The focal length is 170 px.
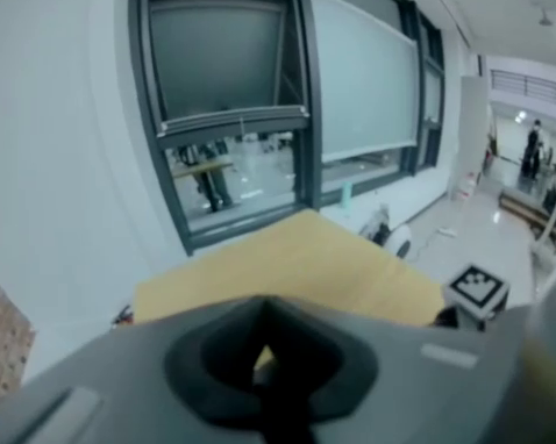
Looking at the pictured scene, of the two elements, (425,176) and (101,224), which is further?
(425,176)

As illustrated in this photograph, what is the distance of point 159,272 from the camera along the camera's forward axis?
0.641m

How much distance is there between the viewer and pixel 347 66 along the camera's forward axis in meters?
0.915

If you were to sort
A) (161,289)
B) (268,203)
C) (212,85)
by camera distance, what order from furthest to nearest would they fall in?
1. (268,203)
2. (212,85)
3. (161,289)

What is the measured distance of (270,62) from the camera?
85.6 centimetres

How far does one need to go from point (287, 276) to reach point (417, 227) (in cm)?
174.0

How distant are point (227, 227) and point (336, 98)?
3.775ft

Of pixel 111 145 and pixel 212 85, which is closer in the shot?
pixel 111 145

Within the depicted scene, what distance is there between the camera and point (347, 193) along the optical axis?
1250mm

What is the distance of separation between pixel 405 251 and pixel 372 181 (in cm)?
81.3

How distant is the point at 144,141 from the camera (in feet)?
1.856

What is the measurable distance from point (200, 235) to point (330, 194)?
1025 mm

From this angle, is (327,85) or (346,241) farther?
(327,85)

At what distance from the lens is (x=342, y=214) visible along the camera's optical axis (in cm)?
125.4

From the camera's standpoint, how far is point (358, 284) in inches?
13.96

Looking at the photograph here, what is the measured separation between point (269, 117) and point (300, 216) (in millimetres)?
599

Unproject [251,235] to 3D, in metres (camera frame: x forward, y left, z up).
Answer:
(0.527, 0.079, -0.041)

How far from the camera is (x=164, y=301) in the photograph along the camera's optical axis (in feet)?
1.104

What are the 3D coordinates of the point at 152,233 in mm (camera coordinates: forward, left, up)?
(561, 464, -48)

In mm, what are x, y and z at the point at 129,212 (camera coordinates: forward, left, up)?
(488, 513, 27)

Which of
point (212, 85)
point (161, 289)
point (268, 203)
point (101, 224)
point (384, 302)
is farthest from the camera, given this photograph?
point (268, 203)

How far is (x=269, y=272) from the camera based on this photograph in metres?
0.405

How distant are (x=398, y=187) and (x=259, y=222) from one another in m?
1.457
